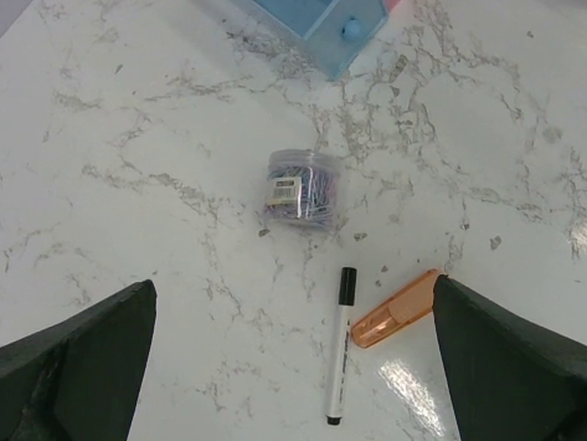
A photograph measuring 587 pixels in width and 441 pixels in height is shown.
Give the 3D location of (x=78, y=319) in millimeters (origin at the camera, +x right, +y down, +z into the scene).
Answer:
(-49, 23, 111)

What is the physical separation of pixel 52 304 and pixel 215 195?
0.671 ft

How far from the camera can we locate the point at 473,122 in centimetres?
38.9

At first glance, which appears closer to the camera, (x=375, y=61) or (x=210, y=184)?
(x=375, y=61)

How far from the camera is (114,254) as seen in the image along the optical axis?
475 millimetres

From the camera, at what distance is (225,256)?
43.7 cm

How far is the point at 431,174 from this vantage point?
1.286 feet

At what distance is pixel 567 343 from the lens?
0.303ft

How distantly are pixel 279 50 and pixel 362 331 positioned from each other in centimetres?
26.7

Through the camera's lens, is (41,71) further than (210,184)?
Yes

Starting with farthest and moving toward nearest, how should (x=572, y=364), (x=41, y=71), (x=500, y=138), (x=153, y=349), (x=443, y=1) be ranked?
1. (x=41, y=71)
2. (x=153, y=349)
3. (x=443, y=1)
4. (x=500, y=138)
5. (x=572, y=364)

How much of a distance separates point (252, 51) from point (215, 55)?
40mm

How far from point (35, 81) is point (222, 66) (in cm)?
23.9

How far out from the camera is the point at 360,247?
39.9cm

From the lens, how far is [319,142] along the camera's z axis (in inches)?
16.87

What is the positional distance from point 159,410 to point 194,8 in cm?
39.4

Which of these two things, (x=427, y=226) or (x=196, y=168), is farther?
(x=196, y=168)

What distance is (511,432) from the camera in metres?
0.09

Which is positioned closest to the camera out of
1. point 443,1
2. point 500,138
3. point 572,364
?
point 572,364

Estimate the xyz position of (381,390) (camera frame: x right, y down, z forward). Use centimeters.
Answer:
(6.8, 13.2, 37.3)

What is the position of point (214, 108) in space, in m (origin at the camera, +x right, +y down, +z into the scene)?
(-0.076, -0.107, 0.470)

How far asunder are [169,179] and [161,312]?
0.414 ft

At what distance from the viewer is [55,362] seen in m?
0.09
